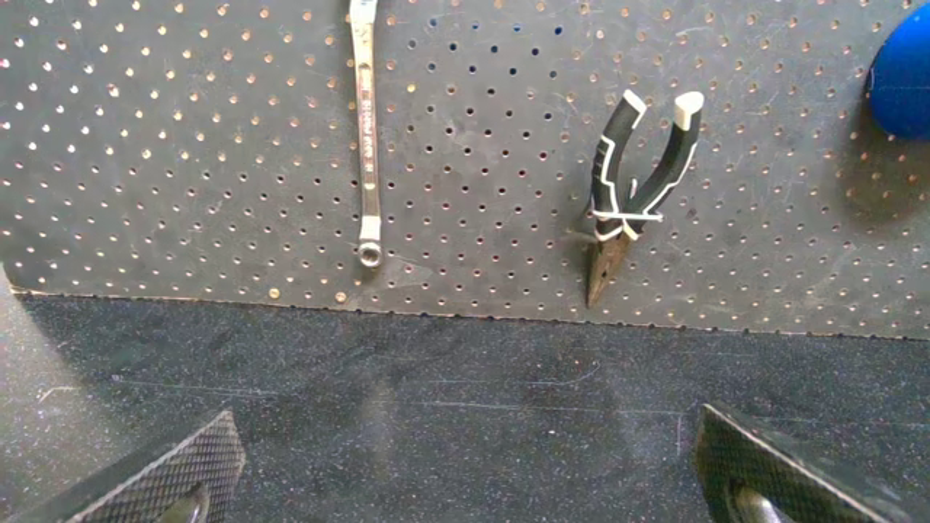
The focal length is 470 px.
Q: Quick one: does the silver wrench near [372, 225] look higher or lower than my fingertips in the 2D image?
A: The silver wrench near [372, 225] is higher in the 2D image.
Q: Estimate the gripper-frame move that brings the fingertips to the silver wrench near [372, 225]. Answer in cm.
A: It's 7 centimeters left, 5 centimeters down and 23 centimeters forward.
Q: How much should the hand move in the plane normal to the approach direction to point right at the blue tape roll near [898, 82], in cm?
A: Shift 26 centimeters right and 5 centimeters up.
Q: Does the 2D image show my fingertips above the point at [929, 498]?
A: Yes.
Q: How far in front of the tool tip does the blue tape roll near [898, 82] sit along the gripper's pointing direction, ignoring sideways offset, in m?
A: 0.24 meters from the fingertips.
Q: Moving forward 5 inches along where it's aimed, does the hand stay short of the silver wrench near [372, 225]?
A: yes
